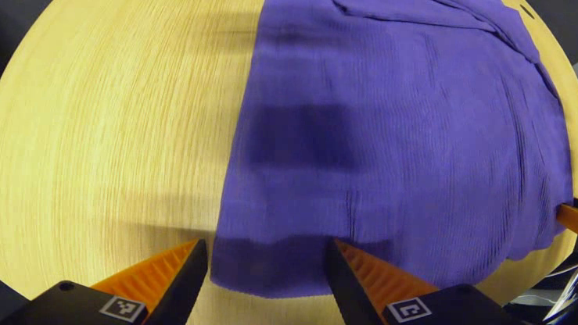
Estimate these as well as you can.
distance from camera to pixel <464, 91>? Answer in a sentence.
The camera's distance to pixel <464, 91> comes out to 18.6 cm.
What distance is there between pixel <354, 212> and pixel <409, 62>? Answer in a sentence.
The distance of pixel <354, 212> from pixel <409, 62> is about 15.0 cm.
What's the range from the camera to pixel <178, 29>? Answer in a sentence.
Looking through the camera, pixel <178, 29> is about 17.4 cm away.
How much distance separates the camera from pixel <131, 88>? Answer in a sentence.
From the lens, pixel <131, 88> is about 16.2 cm away.
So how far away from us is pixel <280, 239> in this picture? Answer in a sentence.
Pixel <280, 239> is at a depth of 14.9 cm.
